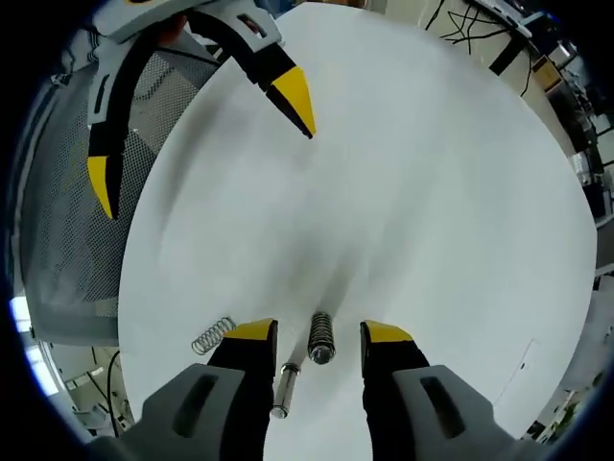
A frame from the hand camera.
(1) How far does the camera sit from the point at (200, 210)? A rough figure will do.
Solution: The point at (200, 210) sits about 16 cm away.
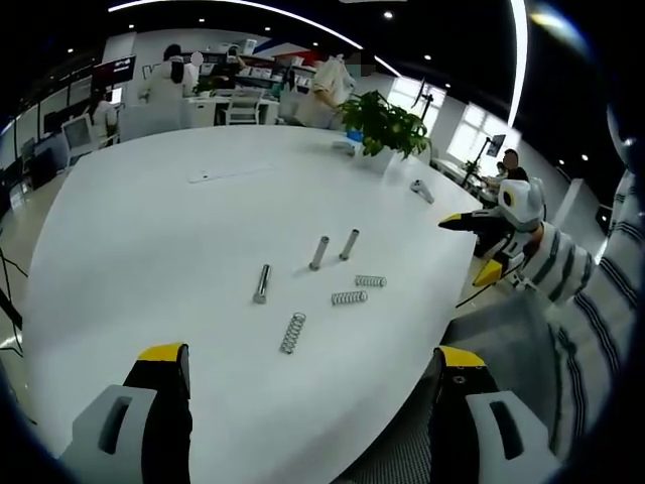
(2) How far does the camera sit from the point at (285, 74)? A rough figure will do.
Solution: The point at (285, 74) sits about 316 cm away.
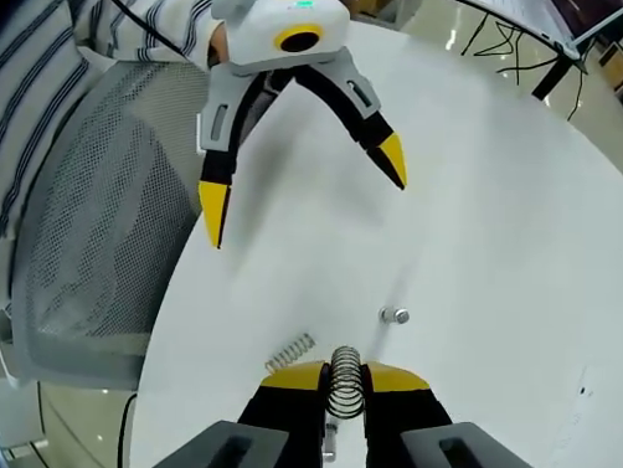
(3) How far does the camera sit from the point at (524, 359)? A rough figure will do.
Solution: The point at (524, 359) sits about 21 cm away.
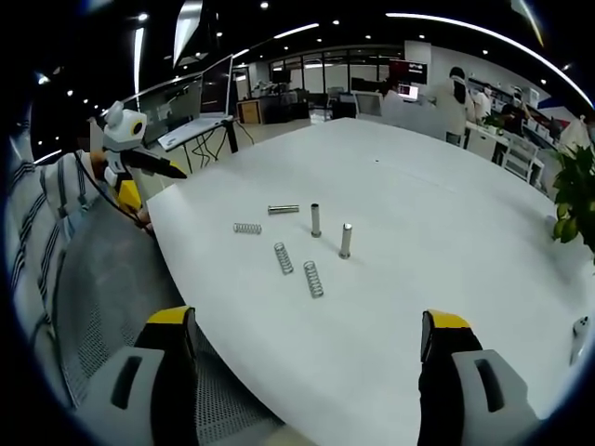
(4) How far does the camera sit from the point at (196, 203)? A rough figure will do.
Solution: The point at (196, 203) sits about 44 cm away.
